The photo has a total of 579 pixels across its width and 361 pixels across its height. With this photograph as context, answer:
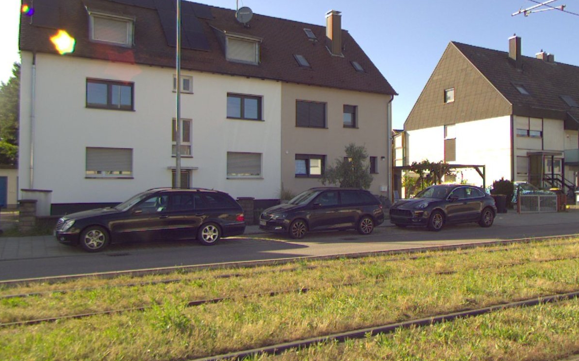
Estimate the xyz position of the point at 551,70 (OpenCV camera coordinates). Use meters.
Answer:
(23.15, -9.37, 41.34)

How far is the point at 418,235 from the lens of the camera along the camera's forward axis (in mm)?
14004

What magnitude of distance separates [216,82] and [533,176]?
23.6m

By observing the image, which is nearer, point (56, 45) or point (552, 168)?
point (56, 45)

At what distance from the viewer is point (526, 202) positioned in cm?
2751

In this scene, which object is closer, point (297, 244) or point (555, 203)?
point (297, 244)

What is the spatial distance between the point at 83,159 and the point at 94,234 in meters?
10.0

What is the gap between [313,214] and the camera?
1476 centimetres

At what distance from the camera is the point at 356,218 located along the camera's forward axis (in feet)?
50.2

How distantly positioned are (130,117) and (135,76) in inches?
69.3

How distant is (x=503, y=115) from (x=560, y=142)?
625 cm

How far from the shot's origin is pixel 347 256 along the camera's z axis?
934 centimetres

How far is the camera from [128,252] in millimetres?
11119

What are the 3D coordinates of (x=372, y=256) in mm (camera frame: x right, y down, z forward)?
(1534, 1338, 8815)

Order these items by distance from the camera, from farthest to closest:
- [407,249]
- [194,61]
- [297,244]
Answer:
[194,61]
[297,244]
[407,249]

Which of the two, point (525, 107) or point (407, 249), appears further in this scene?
point (525, 107)

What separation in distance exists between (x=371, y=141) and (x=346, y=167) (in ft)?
20.9

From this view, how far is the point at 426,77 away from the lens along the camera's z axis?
40.1m

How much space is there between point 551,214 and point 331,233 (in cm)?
1291

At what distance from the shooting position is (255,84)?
79.2 ft

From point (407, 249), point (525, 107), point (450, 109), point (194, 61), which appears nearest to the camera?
point (407, 249)

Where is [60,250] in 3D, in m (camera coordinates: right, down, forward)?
(-5.34, 1.57, 11.46)

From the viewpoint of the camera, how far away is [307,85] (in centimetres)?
2553
